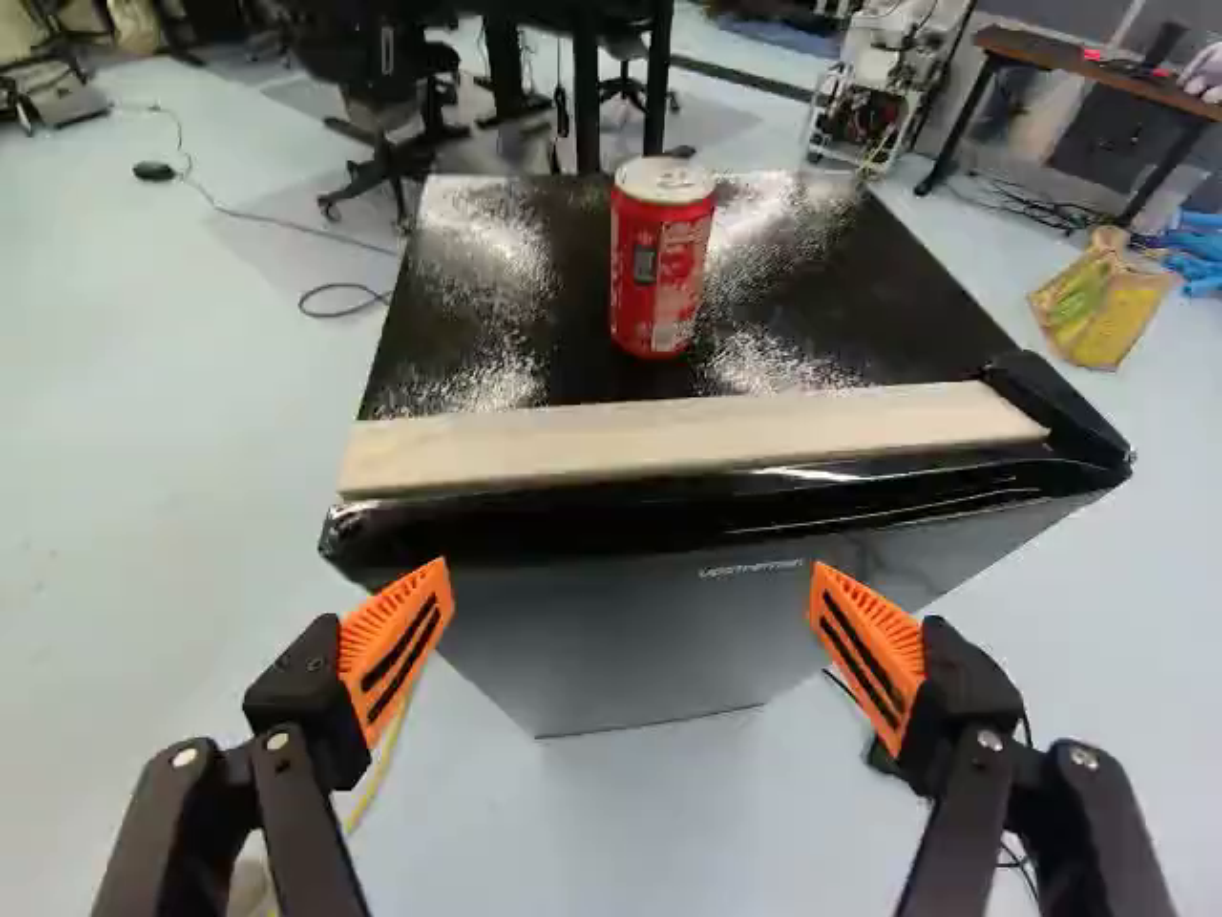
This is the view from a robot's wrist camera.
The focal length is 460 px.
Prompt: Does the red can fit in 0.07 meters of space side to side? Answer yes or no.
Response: Yes

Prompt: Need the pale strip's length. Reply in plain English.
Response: I'd say 0.428 meters.

